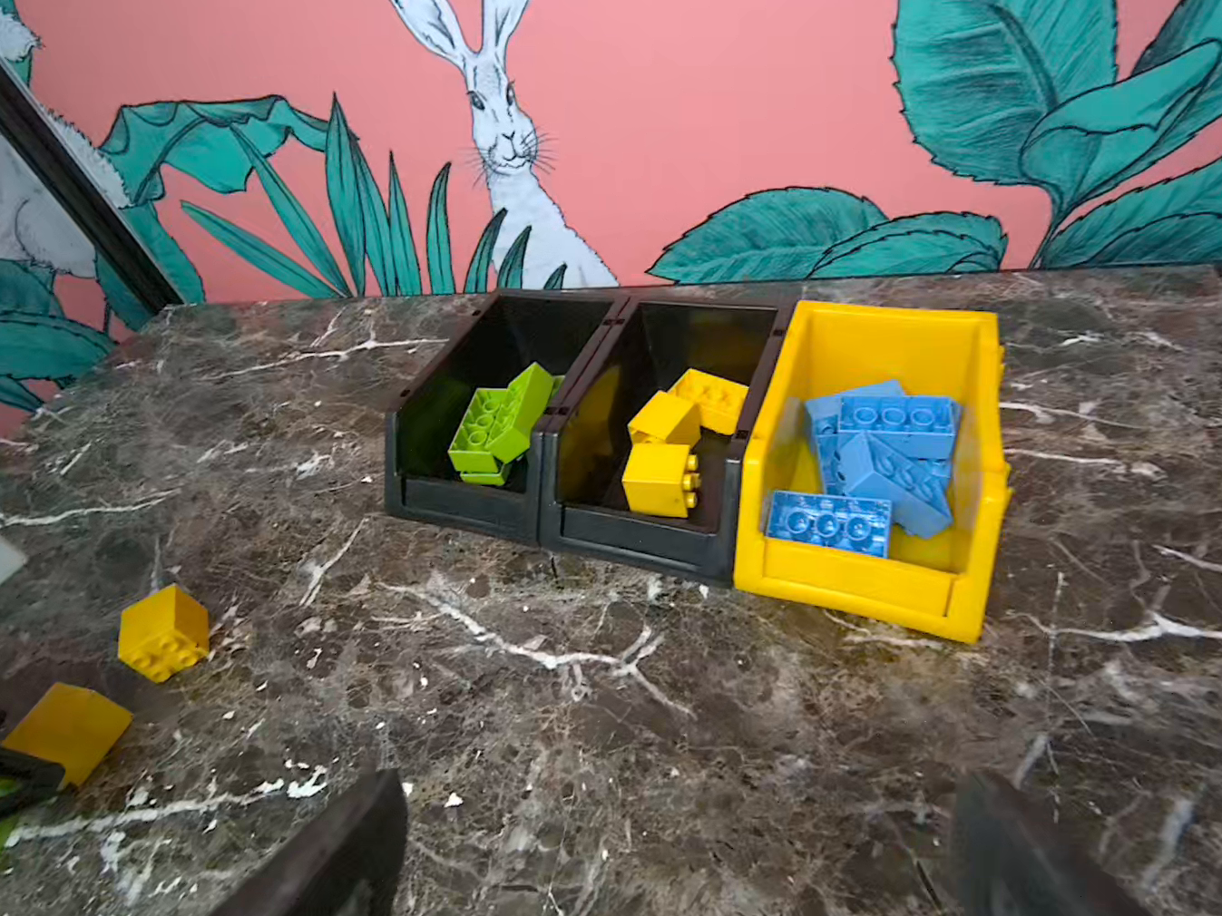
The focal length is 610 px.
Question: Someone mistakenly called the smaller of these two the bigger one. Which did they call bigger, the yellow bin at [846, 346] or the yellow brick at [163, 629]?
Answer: The yellow brick

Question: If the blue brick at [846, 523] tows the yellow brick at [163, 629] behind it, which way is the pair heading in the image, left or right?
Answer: Right

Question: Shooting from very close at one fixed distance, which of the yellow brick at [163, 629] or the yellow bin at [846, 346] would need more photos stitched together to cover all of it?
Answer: The yellow bin

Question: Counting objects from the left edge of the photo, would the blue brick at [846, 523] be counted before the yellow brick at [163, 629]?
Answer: No

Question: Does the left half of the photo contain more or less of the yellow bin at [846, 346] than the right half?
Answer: Less

